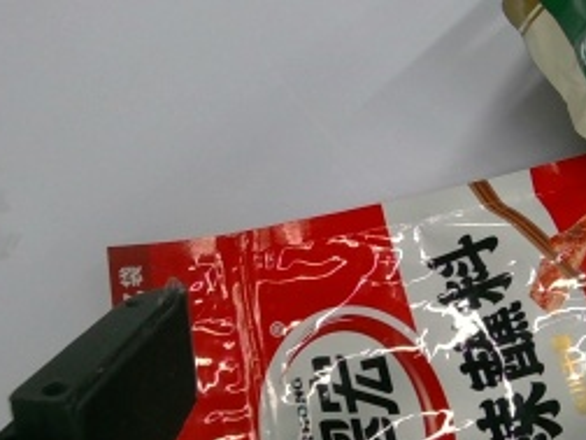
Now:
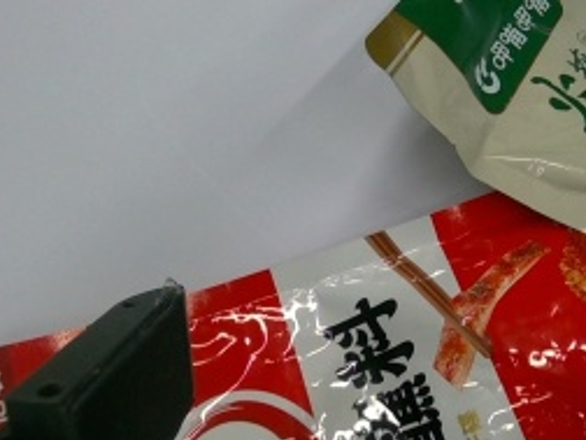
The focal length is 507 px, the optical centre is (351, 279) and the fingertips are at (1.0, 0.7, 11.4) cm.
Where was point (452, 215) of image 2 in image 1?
[549, 170]
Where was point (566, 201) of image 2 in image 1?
out of view
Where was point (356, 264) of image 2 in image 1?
[460, 206]
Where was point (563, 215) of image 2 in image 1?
out of view
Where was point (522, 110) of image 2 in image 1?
out of view
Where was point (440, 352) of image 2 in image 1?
[536, 283]
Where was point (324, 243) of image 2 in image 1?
[426, 189]
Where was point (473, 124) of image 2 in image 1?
[579, 90]
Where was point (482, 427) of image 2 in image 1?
[572, 348]
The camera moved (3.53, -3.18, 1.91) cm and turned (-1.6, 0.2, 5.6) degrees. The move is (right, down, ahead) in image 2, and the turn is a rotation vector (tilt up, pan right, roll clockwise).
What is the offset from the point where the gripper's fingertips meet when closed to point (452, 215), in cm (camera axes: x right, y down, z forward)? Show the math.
Match in image 1: (549, 170)
Lens distortion: small
With the camera's turn undone = (549, 170) rotated by (1.6, -0.2, -5.6) degrees = (536, 136)
Disparity in x = 536 - 452 = 84 px
Pixels from centre = 536 - 351 = 185 px
Depth = (focal length × move right - pixels from centre × move ahead) / disparity = (507 × 3.53 - 185 × 1.91) / 84 = (1789.71 - 353.35) / 84 = 1436.36 / 84 = 17.1 cm
Right of the camera = (x - centre x) × depth / focal length = (452 - 351) × 17.1 / 507 = 3.4 cm
Down from the camera = (y - centre y) × depth / focal length = (215 - 279) × 17.1 / 507 = -2.2 cm
Offset = (right, down, depth) - fingertips = (3.4, -2.2, 17.1) - (1.0, 0.7, 11.4) = (2.4, -2.9, 5.7) cm
Would closing now pinch that exact spot? no
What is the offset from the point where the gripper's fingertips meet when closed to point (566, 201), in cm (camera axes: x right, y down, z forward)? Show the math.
Match in image 1: out of view, so can't triangulate
Estimated depth ≈ 15.6 cm
Right of the camera = (x - centre x) × depth / focal length = (566 - 351) × 15.6 / 507 = 6.6 cm
Down from the camera = (y - centre y) × depth / focal length = (201 - 279) × 15.6 / 507 = -2.4 cm
Offset = (right, down, depth) - fingertips = (6.6, -2.4, 15.6) - (1.0, 0.7, 11.4) = (5.6, -3.1, 4.2) cm
Would closing now pinch that exact spot? no
